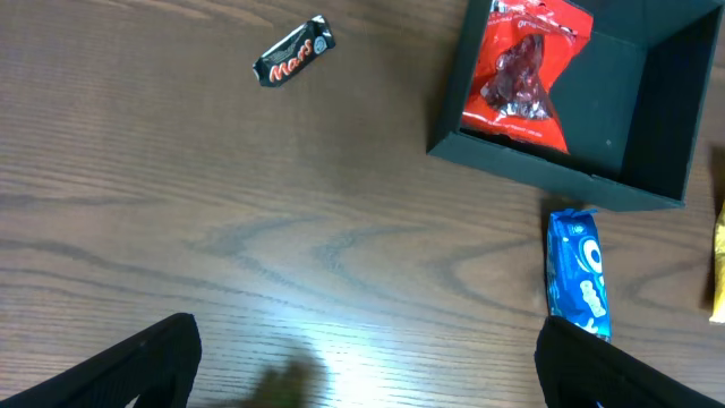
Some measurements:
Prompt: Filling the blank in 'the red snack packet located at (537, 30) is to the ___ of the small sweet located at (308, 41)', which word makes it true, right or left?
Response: right

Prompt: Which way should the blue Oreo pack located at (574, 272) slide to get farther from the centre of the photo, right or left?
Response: right

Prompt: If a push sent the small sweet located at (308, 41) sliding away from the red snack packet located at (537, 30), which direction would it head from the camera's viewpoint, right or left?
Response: left

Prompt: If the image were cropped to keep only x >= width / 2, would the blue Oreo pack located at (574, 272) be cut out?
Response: no

